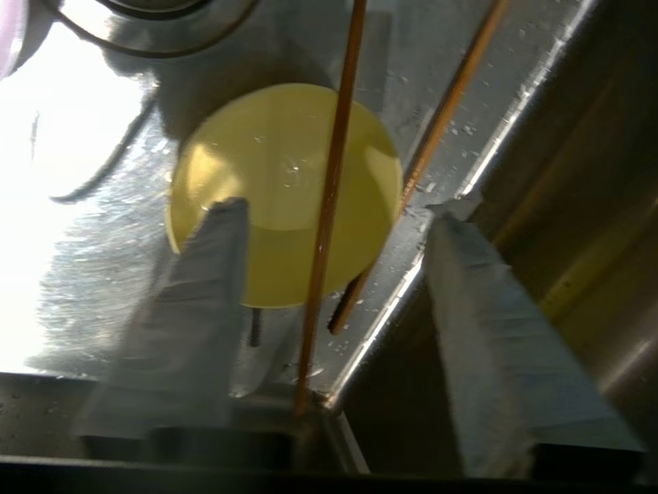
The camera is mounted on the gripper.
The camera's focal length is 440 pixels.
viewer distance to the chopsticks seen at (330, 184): 240 mm
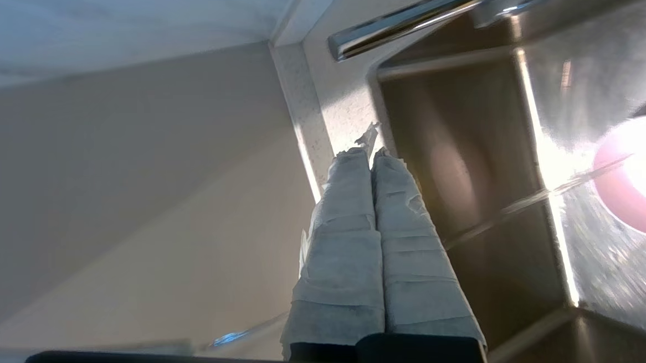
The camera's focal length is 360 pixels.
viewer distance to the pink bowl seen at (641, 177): 350 mm
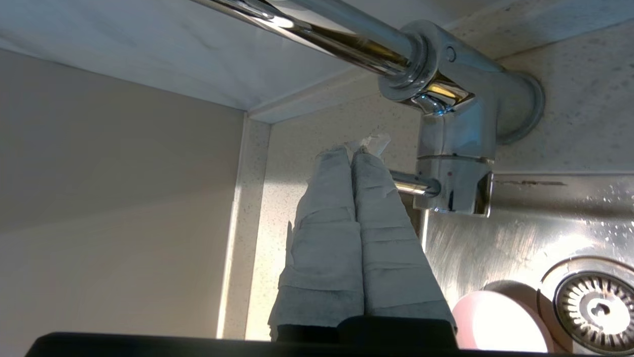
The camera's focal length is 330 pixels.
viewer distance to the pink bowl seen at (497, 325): 411 mm
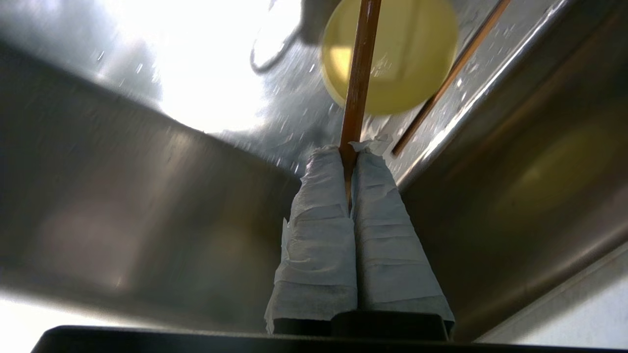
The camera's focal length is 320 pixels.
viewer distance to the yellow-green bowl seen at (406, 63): 295 mm
